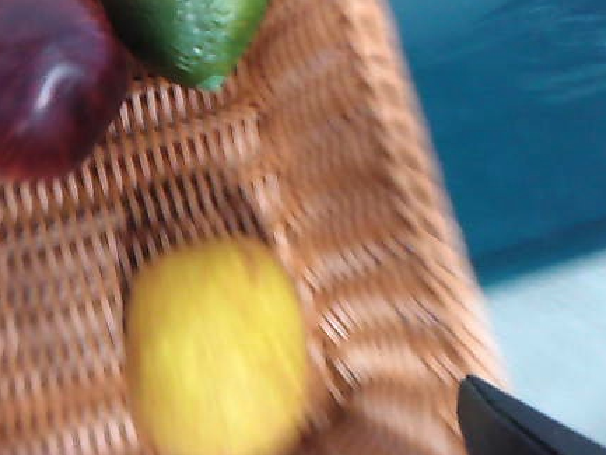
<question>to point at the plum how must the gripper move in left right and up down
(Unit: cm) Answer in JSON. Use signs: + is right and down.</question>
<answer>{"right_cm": -5.5, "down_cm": -5.6}</answer>
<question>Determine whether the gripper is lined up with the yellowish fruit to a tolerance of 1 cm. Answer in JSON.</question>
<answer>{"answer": false}</answer>
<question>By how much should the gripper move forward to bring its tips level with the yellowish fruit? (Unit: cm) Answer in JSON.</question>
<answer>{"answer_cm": 4.9}</answer>
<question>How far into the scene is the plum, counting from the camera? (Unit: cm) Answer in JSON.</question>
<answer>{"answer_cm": 16.6}</answer>
